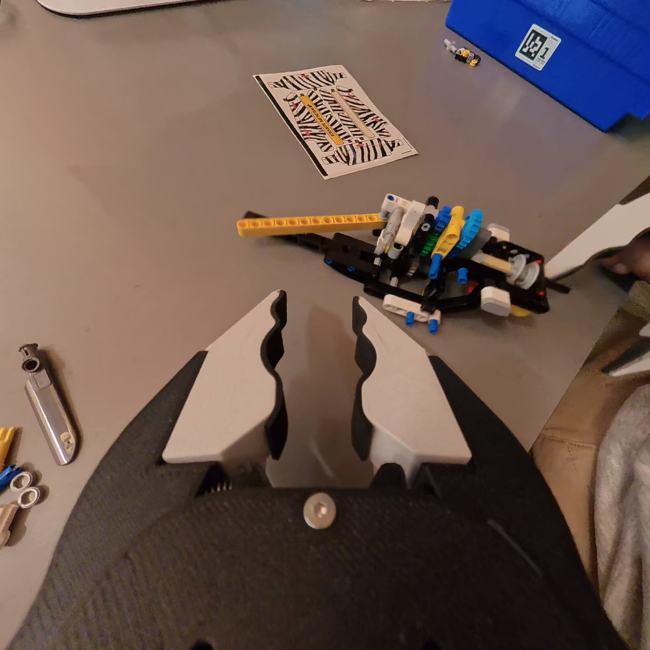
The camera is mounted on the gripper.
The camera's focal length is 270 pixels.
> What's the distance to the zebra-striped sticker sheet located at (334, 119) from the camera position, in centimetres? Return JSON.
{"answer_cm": 26}
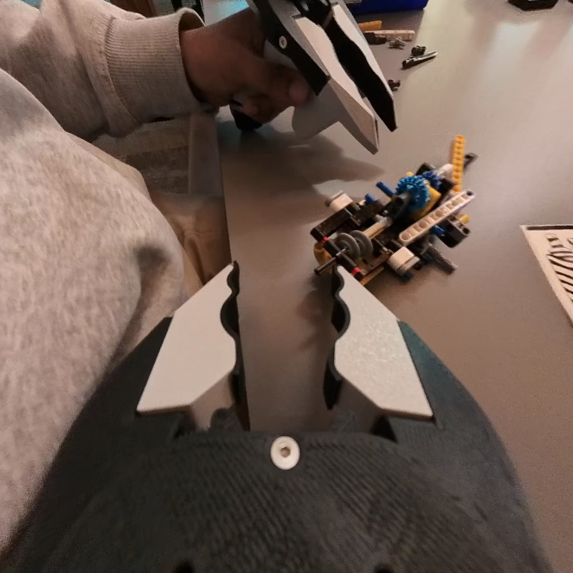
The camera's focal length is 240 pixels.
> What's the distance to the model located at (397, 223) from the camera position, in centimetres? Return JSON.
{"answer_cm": 16}
